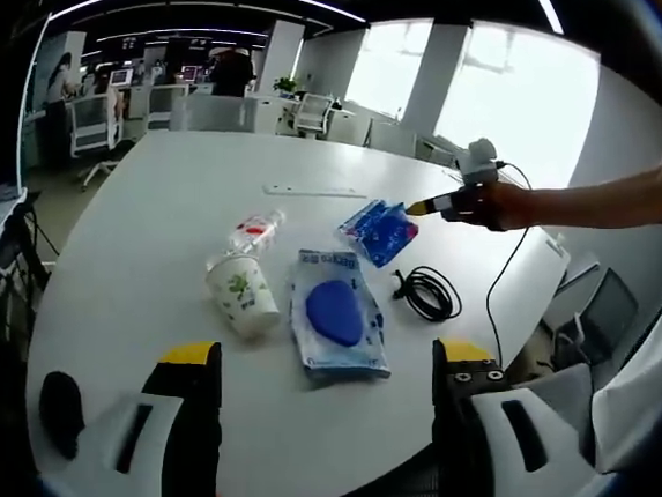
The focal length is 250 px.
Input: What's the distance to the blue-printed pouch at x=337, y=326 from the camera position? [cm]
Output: 30.1 cm from the camera.
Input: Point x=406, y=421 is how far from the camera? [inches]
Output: Maybe 8.6 in.
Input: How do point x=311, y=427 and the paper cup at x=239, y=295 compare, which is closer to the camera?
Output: The closer one is point x=311, y=427.
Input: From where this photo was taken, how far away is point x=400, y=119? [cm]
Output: Somewhere near 307.1 cm.
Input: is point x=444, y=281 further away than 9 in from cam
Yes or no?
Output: yes
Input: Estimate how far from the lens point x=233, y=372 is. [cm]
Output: It's 22.2 cm away.
